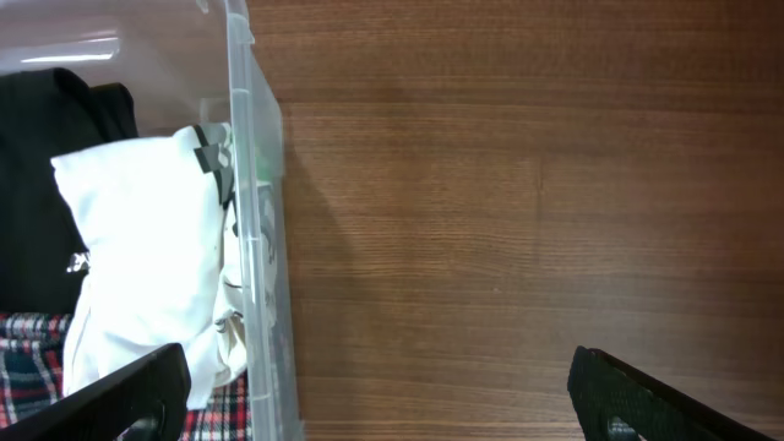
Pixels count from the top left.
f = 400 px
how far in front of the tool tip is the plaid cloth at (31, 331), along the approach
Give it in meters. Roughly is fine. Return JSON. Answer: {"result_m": 0.13}
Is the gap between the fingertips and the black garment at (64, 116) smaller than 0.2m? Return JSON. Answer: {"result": false}
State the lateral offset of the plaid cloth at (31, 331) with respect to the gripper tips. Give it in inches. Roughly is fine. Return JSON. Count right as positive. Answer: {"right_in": -9}
